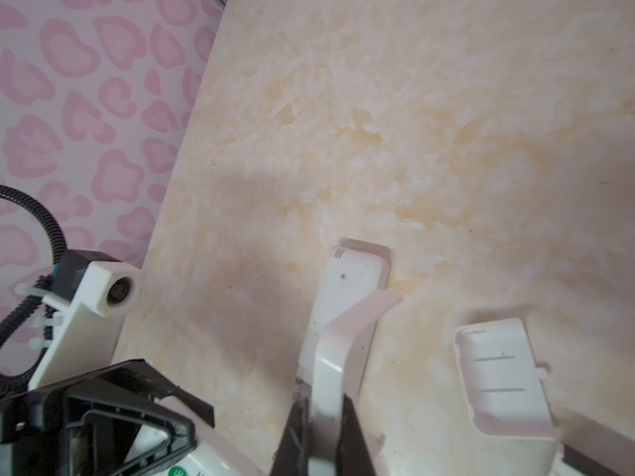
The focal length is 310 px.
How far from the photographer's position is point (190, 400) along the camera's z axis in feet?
0.662

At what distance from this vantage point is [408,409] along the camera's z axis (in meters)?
0.198

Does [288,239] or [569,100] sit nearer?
[569,100]

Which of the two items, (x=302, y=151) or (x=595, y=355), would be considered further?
(x=302, y=151)

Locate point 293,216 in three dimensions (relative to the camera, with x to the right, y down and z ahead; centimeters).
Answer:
(-2.4, -2.0, 31.2)

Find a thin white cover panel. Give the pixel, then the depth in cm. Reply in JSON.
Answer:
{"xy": [340, 349], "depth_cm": 7.7}

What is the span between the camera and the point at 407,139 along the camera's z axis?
24.5cm

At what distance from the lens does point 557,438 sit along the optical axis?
0.149 meters

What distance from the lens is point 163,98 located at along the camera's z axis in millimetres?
578

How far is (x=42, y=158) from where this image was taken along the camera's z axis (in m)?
0.480

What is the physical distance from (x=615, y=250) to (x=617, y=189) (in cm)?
3.0

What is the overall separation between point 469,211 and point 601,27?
11.9 centimetres

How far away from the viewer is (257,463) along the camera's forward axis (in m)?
0.270

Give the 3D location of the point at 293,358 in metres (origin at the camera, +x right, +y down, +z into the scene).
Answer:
(-0.021, 0.101, 0.270)

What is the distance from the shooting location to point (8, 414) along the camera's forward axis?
16.8 centimetres

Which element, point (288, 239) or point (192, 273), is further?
point (192, 273)

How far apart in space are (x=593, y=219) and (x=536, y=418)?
0.103 meters

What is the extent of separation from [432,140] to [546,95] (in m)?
0.069
